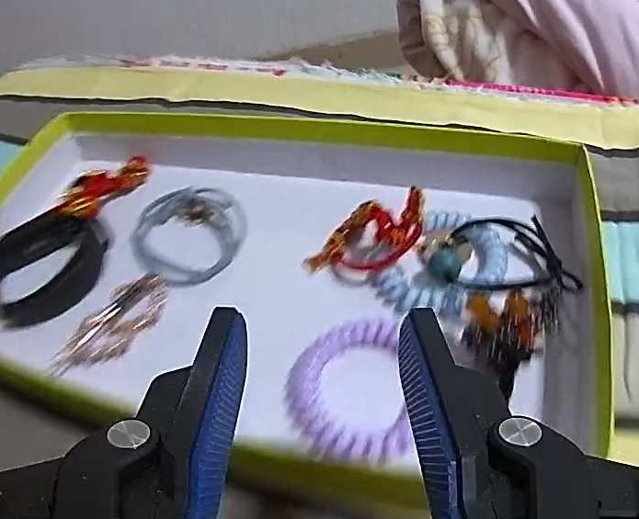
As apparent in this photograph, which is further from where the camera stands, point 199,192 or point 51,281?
point 199,192

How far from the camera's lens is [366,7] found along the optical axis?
122.1 cm

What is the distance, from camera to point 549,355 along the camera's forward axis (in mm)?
195

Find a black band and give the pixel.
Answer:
(46, 260)

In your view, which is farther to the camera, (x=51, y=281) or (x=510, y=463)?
(x=51, y=281)

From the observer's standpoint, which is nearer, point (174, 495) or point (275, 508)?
point (174, 495)

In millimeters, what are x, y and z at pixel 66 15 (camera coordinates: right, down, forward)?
(-572, -532, 1090)

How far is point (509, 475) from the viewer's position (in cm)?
7.6

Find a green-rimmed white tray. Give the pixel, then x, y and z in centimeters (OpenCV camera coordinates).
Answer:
[594, 265], at (10.0, 0.4, 19.0)

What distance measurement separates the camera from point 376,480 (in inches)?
5.97

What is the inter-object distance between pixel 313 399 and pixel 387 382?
27mm

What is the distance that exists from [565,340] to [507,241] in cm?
5.5

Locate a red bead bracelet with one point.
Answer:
(374,242)

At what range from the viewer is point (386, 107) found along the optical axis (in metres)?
0.31

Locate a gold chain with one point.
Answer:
(120, 317)

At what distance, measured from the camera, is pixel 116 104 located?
35.7 centimetres

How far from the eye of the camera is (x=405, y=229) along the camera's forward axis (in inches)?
8.71

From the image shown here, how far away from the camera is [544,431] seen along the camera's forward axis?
80mm

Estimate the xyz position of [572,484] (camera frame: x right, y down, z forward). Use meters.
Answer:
(0.034, 0.032, 0.068)

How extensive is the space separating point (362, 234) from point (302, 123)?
6.1cm

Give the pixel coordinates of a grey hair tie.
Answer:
[190, 232]

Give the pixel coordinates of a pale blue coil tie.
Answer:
[437,285]

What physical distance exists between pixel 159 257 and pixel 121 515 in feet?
0.64
